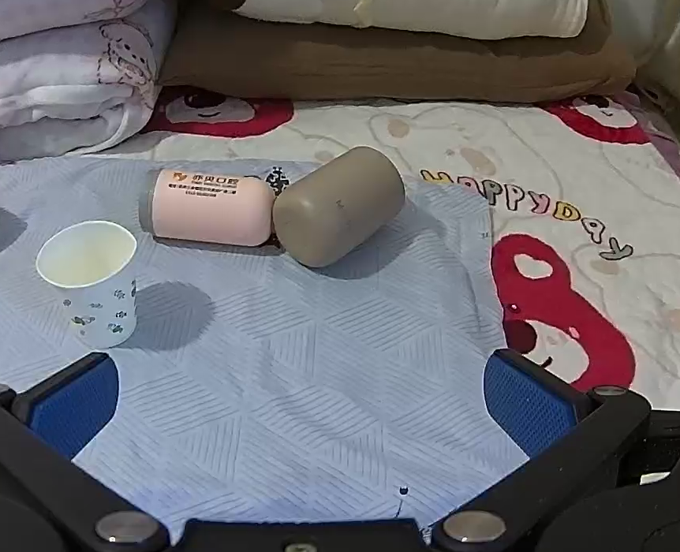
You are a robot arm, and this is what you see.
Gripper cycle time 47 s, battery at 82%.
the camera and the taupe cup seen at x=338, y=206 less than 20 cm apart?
no
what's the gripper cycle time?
The gripper cycle time is 47 s.
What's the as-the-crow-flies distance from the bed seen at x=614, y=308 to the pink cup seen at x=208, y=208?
Going straight from the bed seen at x=614, y=308 to the pink cup seen at x=208, y=208 covers 41 cm.
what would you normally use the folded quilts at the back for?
They're for keeping warm while sleeping.
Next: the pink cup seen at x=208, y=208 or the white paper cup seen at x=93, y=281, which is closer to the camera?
Looking at the pink cup seen at x=208, y=208 and the white paper cup seen at x=93, y=281, what sits nearer the lens is the white paper cup.
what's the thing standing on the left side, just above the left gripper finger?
It's a white paper cup with a small printed pattern.
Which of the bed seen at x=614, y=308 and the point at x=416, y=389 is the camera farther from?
As for the bed seen at x=614, y=308 and the point at x=416, y=389, the farther away is the bed seen at x=614, y=308.
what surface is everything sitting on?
A light blue patterned cloth spread over cartoon-print bedding.
